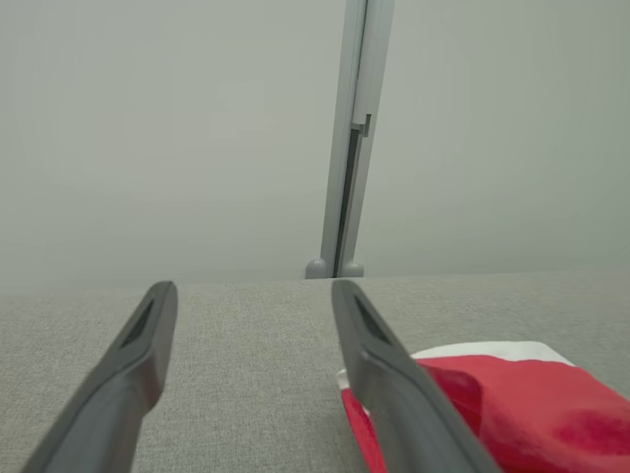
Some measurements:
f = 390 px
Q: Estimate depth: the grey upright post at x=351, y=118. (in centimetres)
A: approximately 66 centimetres
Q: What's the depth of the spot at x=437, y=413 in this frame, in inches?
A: approximately 3 inches
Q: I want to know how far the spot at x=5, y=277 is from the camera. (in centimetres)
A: approximately 63 centimetres
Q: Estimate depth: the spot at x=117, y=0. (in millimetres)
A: approximately 522 millimetres
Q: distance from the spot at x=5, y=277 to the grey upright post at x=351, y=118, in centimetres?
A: approximately 67 centimetres
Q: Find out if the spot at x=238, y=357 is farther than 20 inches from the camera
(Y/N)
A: N
